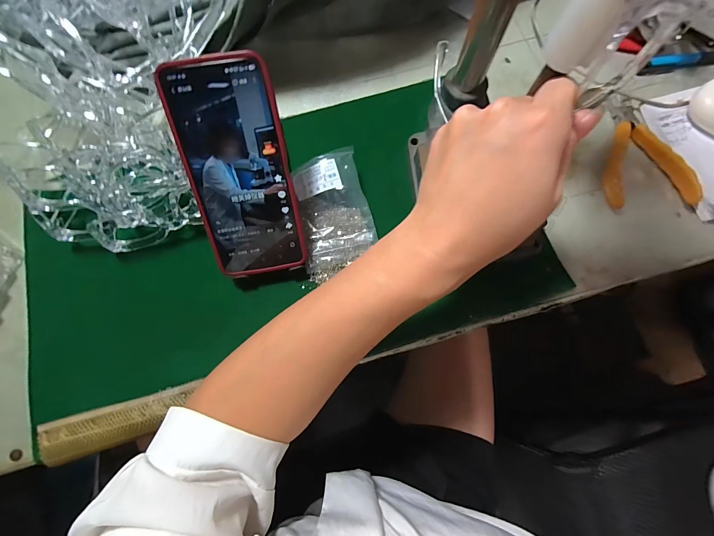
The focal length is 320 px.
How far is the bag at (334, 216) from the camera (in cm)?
31.8
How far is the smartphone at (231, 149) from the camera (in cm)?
26.5
